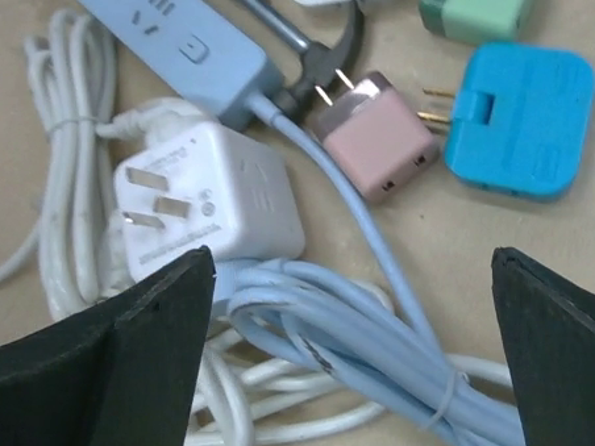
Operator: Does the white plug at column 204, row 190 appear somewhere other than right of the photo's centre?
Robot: yes
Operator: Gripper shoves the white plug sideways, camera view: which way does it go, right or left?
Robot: left
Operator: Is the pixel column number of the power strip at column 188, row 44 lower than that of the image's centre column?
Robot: yes
